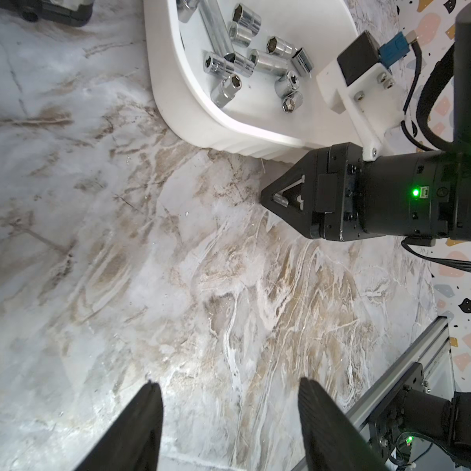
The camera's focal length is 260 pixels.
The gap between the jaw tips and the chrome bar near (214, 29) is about 27.6 centimeters.
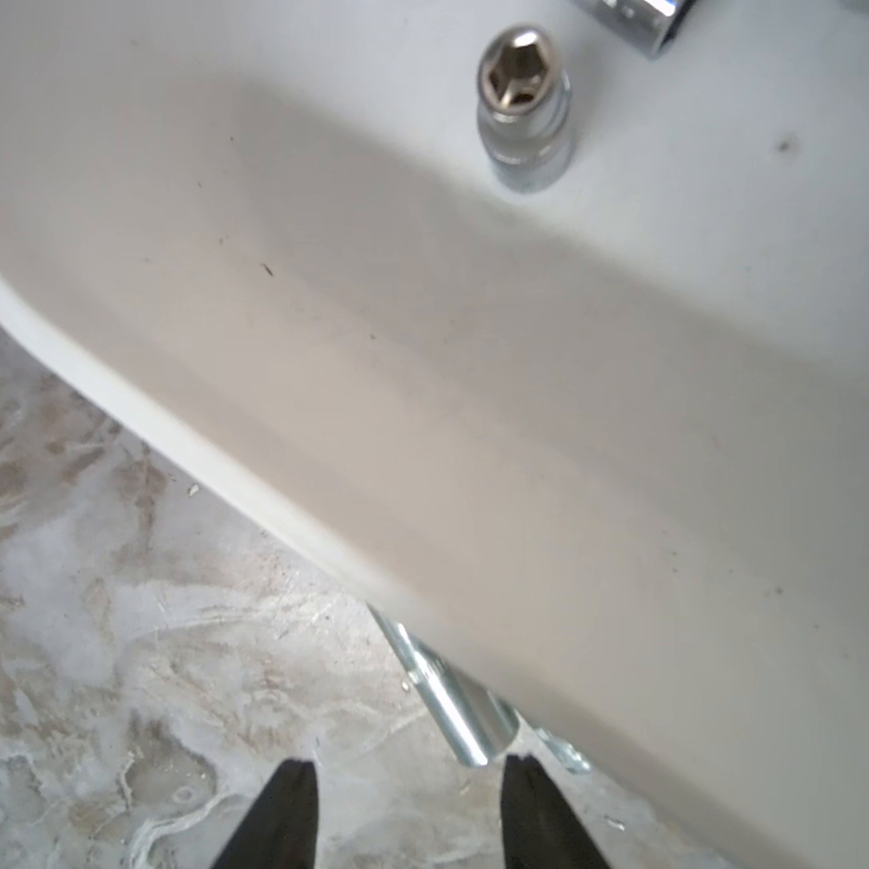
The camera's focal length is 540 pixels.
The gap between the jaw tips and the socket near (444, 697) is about 2.8 centimeters.
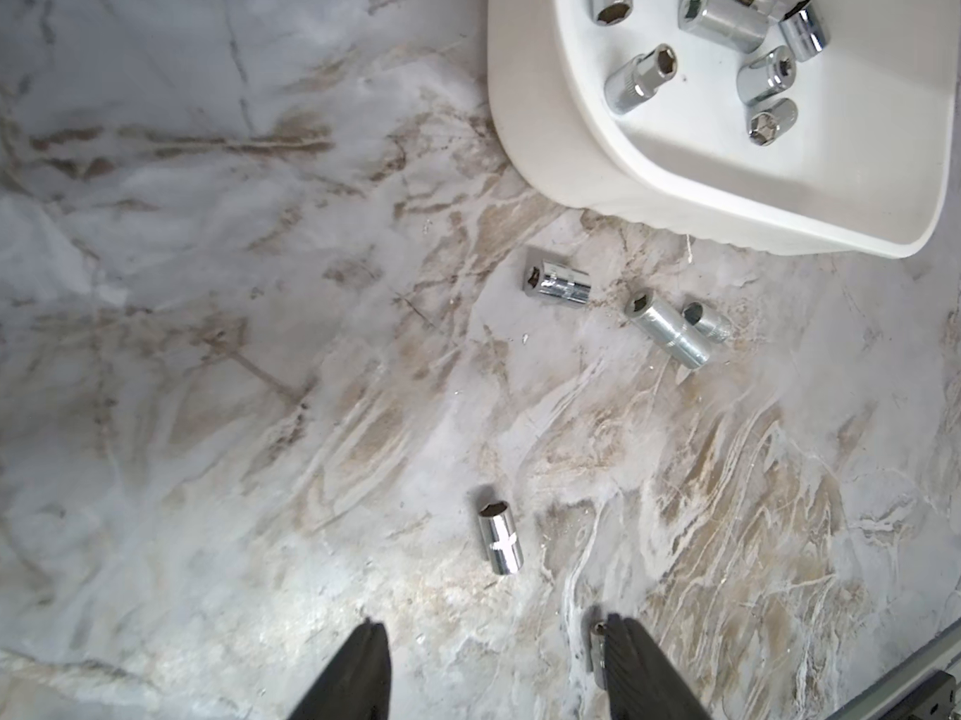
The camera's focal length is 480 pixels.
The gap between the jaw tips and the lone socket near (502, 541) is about 9.3 centimeters.
